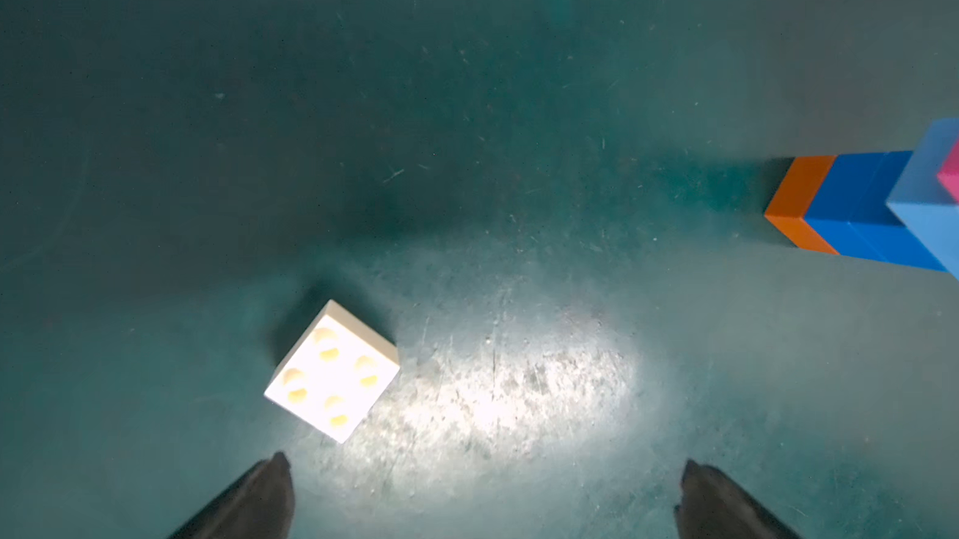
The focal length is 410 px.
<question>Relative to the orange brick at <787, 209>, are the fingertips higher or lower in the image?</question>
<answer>lower</answer>
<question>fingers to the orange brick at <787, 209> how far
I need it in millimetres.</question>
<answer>roughly 177 mm</answer>
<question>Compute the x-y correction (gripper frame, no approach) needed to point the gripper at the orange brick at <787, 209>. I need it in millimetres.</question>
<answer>135 mm right; 24 mm up</answer>
